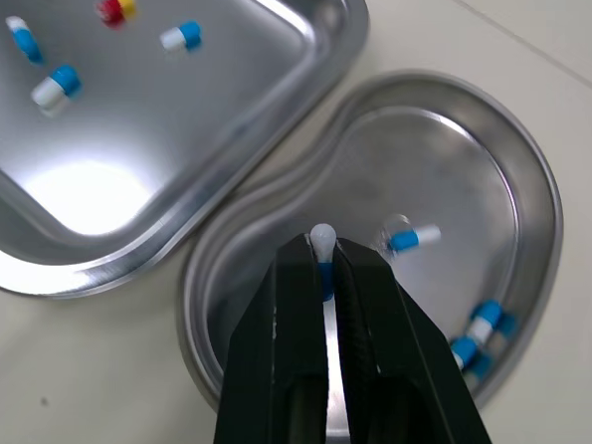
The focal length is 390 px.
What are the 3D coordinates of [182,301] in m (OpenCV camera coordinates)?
(-0.039, 0.027, 0.134)

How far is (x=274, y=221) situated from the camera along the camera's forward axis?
0.160m

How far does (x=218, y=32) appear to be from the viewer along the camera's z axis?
20.2 centimetres

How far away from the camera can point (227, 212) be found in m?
0.147

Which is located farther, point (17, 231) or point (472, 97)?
point (472, 97)

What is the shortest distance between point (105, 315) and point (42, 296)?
0.076ft

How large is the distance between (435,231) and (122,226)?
0.443 ft

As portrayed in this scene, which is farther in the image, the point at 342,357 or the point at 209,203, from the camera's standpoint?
the point at 209,203

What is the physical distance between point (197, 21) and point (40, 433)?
0.195m

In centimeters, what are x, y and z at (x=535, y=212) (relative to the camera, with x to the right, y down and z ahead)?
(10.9, -0.4, 17.7)

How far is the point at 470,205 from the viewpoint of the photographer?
0.606ft

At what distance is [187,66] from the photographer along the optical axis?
0.191 meters

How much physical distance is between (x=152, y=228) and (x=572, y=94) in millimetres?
237

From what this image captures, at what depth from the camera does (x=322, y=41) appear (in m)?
0.207

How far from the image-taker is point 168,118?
178 mm

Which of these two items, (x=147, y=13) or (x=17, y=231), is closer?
(x=17, y=231)

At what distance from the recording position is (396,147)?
0.609 ft
